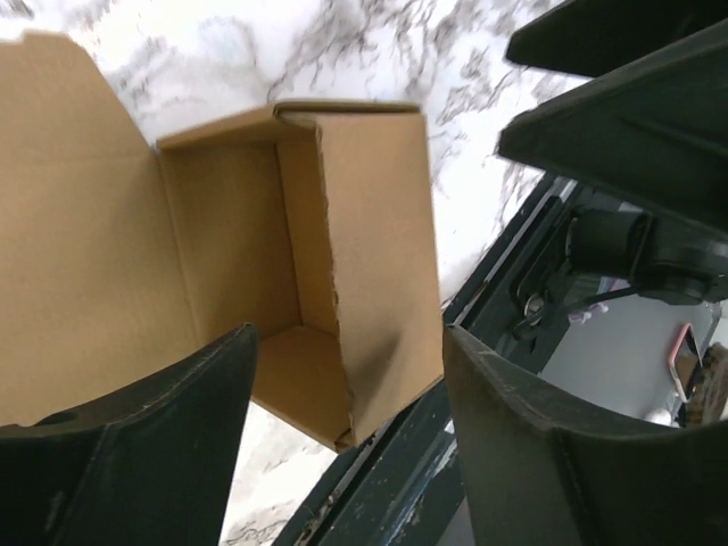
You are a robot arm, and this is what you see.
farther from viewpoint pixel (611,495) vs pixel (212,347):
pixel (212,347)
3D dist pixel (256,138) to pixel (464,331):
4.8 in
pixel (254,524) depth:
10.5 in
